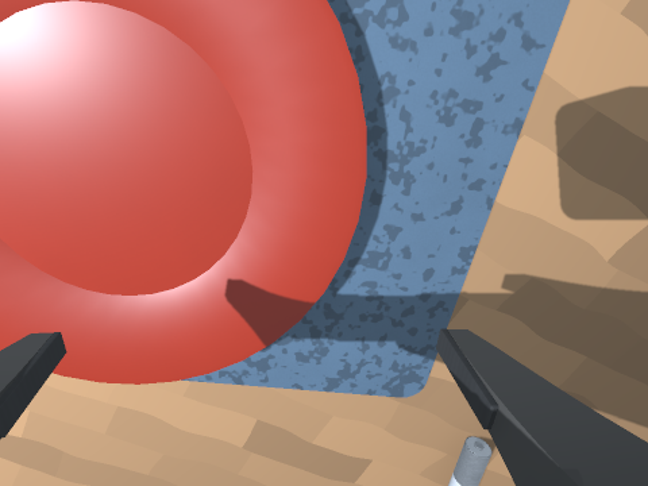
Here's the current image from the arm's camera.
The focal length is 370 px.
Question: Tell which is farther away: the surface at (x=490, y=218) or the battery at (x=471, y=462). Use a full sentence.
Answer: Comparing the surface at (x=490, y=218) with the battery at (x=471, y=462), the object at greater depth is the battery at (x=471, y=462).

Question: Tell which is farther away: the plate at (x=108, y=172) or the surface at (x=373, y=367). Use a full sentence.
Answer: Comparing the plate at (x=108, y=172) with the surface at (x=373, y=367), the object at greater depth is the surface at (x=373, y=367).

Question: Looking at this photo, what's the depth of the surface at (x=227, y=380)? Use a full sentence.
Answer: The depth of the surface at (x=227, y=380) is 19.6 cm.

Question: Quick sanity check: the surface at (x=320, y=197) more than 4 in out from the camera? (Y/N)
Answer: Y

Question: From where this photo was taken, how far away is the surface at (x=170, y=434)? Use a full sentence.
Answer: The depth of the surface at (x=170, y=434) is 20.8 cm.

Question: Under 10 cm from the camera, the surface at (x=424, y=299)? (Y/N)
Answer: N

